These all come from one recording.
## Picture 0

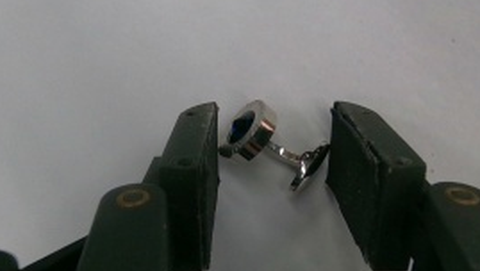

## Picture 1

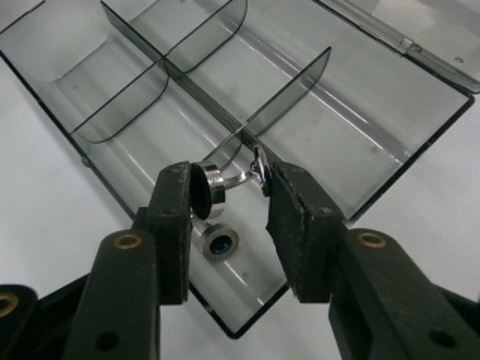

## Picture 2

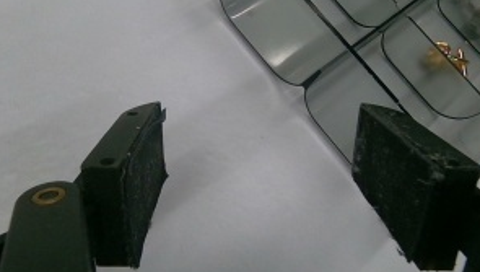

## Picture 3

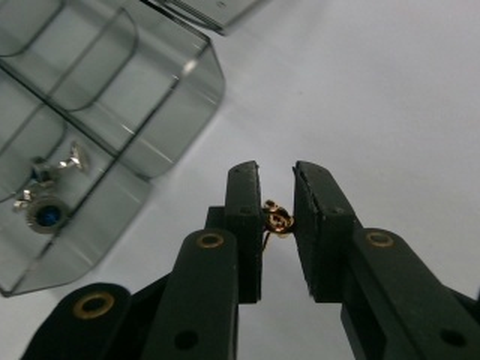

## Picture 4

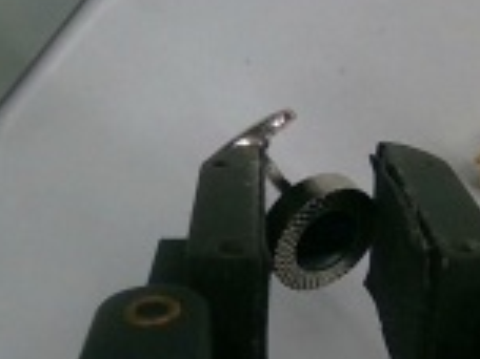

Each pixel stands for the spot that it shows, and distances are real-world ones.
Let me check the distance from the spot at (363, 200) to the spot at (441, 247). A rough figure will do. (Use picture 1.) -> 4 cm
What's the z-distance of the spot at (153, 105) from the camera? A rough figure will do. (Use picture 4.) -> 15 cm
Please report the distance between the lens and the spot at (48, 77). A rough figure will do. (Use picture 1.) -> 20 cm
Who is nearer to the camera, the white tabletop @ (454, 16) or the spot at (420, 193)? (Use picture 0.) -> The spot at (420, 193)
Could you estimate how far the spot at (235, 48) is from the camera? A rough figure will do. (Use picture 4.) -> 15 cm
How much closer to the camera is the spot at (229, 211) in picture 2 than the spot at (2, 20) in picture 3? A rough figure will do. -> 7 cm
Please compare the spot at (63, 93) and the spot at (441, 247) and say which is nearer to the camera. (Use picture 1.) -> The spot at (441, 247)
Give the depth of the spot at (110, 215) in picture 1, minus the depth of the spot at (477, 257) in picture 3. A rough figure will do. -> 3 cm
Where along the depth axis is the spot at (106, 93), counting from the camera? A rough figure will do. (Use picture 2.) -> 14 cm
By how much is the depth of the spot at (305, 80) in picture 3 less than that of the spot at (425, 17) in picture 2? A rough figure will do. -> 4 cm
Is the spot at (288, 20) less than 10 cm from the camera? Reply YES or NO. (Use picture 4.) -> NO
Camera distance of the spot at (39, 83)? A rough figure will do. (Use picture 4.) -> 16 cm
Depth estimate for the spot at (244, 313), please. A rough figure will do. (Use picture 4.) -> 7 cm
